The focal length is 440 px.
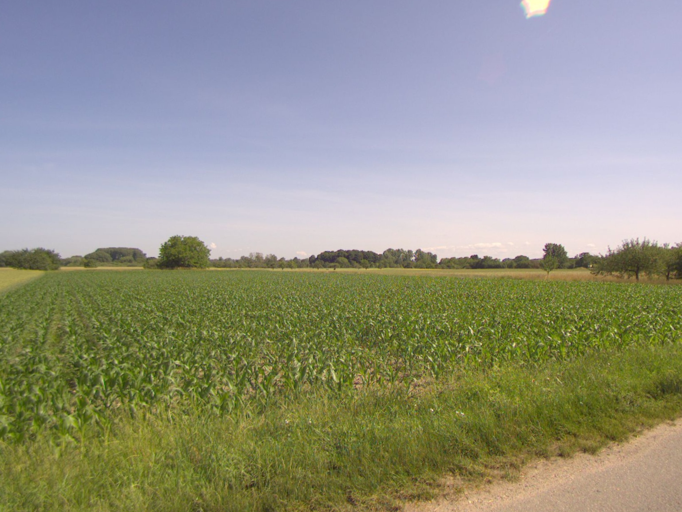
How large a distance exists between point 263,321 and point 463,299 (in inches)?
488

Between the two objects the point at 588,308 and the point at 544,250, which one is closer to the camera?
the point at 588,308

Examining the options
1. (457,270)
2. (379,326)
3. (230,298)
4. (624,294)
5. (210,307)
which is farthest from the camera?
(457,270)

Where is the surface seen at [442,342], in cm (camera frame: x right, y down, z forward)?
(228, 185, 988)

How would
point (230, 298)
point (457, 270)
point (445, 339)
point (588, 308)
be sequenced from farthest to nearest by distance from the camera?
point (457, 270)
point (230, 298)
point (588, 308)
point (445, 339)

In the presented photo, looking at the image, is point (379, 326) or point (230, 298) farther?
point (230, 298)

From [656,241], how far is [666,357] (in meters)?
60.5

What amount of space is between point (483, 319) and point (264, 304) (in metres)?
11.0

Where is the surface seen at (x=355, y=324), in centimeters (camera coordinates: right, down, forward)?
(37, 176, 1181)

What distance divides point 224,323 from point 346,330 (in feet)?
11.8

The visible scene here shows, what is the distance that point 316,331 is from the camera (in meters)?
12.4

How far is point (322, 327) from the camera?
12.2 meters

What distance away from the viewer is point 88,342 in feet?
41.2

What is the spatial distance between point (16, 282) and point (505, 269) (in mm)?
64228

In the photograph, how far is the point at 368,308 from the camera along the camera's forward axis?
16.8 m

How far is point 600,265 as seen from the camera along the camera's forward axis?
57.6 m

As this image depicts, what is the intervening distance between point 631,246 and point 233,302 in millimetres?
52764

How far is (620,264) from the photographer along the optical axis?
55599mm

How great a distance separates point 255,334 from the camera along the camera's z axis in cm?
1227

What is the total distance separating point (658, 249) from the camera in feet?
178

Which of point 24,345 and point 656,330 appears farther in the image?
point 24,345

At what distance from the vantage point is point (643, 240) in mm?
55759

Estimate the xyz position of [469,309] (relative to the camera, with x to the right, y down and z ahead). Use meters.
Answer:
(5.32, 2.11, 18.27)
